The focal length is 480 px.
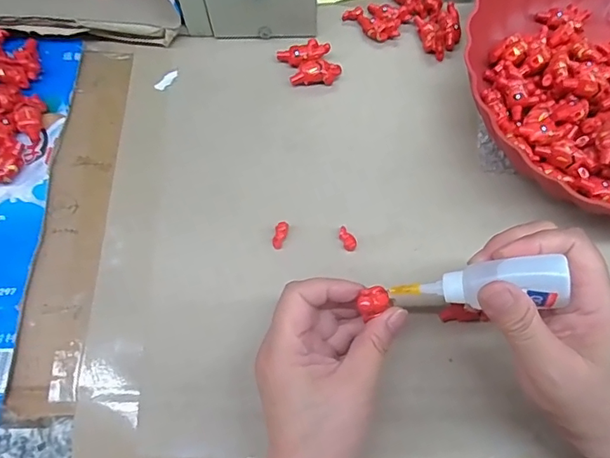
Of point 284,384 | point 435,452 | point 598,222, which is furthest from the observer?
point 598,222

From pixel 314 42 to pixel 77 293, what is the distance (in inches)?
10.16

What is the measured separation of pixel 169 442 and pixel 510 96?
331 millimetres

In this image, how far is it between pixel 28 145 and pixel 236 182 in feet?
0.495

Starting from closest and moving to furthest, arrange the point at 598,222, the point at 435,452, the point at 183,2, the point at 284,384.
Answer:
1. the point at 284,384
2. the point at 435,452
3. the point at 598,222
4. the point at 183,2

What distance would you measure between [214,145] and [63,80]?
5.20 inches

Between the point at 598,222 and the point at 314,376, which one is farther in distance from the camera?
the point at 598,222

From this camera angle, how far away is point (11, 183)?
0.357m

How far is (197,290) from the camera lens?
332mm

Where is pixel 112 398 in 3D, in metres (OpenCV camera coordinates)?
(-0.117, 0.103, 0.305)

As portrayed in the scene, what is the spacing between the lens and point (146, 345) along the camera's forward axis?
1.031ft

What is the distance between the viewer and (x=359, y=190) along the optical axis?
13.89 inches

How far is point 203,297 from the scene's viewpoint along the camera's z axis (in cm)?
33.0

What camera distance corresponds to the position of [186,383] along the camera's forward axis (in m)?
0.307

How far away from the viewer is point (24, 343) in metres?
0.321

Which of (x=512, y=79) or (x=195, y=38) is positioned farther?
(x=195, y=38)

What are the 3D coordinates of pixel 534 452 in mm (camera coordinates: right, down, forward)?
(144, 140, 290)

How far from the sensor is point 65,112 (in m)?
0.383

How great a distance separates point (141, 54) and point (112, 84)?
35mm

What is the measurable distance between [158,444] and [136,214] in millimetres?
154

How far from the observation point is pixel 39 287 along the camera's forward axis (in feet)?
1.099

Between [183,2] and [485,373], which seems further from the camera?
[183,2]

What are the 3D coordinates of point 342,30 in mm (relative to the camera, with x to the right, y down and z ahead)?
(33, -173, 414)
